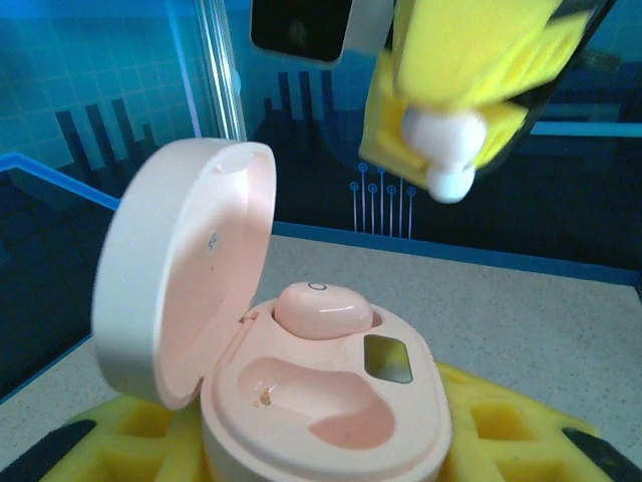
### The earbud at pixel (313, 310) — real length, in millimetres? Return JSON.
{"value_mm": 20}

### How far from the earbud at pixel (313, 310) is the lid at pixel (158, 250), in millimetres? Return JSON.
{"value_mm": 42}

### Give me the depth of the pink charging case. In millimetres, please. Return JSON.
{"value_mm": 59}

